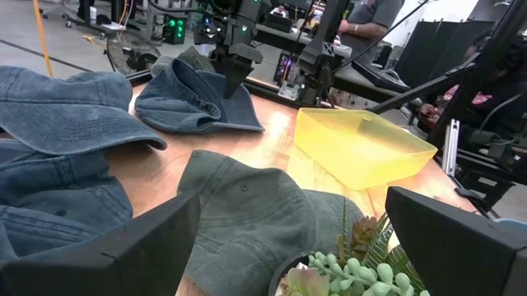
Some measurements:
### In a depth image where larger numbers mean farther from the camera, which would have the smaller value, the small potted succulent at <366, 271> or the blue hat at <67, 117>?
the small potted succulent

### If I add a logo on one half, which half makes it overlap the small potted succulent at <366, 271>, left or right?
right

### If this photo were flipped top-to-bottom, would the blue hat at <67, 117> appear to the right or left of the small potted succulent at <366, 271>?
left

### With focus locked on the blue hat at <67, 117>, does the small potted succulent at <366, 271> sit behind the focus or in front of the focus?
in front of the focus

